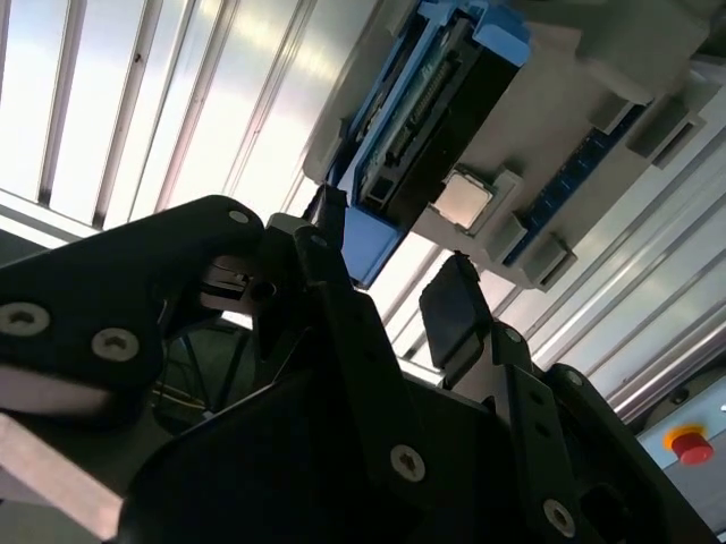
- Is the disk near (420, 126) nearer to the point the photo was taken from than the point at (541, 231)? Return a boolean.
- true
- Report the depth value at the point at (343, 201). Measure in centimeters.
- It's 14.1 cm away.
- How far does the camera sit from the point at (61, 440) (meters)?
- The point at (61, 440) sits about 0.058 m away.
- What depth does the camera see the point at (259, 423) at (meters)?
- The point at (259, 423) sits about 0.069 m away.
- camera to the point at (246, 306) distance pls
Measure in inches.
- 4.1 in from the camera.
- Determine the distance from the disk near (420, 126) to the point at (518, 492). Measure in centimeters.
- About 11.4 cm.
